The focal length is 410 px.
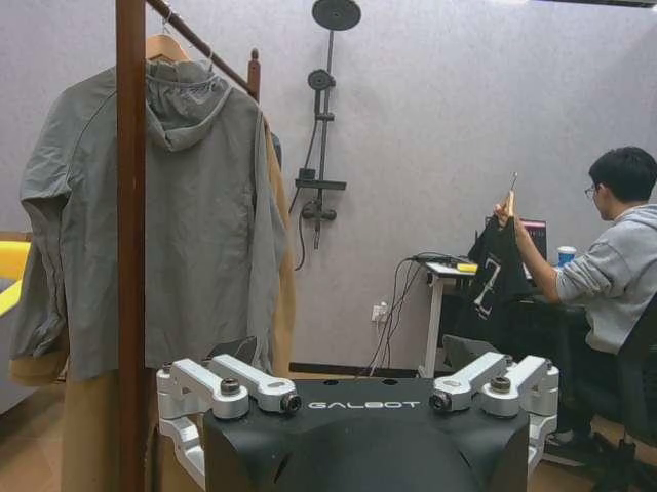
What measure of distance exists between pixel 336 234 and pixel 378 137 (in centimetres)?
58.2

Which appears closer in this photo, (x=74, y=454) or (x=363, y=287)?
(x=74, y=454)

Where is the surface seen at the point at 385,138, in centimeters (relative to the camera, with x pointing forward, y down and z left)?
(223.2, -62.7, -30.4)

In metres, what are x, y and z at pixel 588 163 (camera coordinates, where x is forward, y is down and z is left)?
(2.257, -0.501, -1.454)

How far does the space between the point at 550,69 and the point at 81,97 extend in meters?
2.319

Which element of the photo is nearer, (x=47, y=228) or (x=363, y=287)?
(x=47, y=228)

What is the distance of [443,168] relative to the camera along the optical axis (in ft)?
7.407

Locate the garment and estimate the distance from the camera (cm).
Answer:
(498, 269), 145.8 cm

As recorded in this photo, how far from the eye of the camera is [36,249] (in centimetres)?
78.2

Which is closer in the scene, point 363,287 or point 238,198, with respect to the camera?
point 238,198

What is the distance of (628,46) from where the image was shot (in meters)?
2.195

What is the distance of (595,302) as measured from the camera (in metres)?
1.389

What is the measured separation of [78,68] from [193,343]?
210.6 centimetres

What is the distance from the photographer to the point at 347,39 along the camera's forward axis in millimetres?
2165

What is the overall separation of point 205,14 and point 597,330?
2.334m

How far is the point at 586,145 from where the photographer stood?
2257 mm

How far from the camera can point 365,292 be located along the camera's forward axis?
2.335 metres

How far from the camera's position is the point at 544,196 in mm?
2288
